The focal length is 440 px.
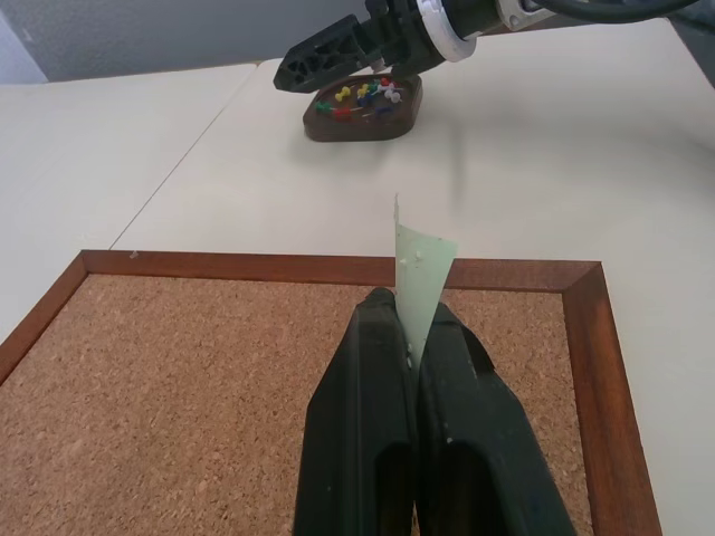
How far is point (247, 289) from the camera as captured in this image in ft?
0.745

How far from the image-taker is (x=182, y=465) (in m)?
0.167

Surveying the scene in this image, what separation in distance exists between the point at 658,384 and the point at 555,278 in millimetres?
56

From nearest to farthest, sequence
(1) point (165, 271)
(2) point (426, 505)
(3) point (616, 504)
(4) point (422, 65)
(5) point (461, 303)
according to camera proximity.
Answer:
1. (2) point (426, 505)
2. (3) point (616, 504)
3. (5) point (461, 303)
4. (1) point (165, 271)
5. (4) point (422, 65)

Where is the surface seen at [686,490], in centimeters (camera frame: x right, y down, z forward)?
(10.5, 7.0, 13.9)

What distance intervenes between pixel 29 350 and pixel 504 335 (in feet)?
0.776

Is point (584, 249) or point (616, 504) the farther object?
point (584, 249)

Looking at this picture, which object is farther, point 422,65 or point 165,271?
point 422,65

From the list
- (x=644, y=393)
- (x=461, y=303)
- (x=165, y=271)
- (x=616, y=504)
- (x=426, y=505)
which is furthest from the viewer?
(x=165, y=271)

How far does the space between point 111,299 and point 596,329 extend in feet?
0.787

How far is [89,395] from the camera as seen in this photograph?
7.79 inches

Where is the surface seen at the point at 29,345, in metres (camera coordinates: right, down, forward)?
(-0.171, 0.039, 0.227)

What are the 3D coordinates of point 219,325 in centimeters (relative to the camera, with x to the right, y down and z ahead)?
(-6.7, 2.6, 21.3)

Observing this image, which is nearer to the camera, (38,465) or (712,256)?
(38,465)

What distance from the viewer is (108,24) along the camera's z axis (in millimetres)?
598

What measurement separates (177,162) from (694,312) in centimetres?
35.9

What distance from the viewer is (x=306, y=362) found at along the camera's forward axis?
0.190 metres

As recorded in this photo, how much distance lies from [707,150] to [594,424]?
0.210 metres

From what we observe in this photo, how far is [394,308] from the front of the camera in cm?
8.1

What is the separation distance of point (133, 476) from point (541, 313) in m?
0.176

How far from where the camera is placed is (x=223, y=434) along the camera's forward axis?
0.568 ft

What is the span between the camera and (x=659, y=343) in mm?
175

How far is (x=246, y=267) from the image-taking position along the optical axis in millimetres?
236
